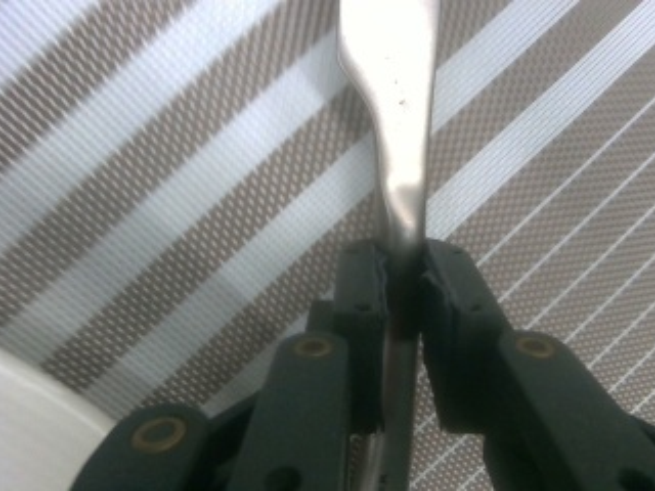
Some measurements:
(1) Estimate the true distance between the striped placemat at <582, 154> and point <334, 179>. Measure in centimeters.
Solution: roughly 7.2 cm
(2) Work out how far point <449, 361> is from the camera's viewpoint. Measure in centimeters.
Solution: roughly 7.2 cm
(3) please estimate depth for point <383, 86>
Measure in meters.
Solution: roughly 0.086 m
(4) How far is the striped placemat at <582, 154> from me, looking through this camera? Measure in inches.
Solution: roughly 4.8 in
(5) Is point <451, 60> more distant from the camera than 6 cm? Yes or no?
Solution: yes
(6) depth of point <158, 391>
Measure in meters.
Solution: roughly 0.118 m
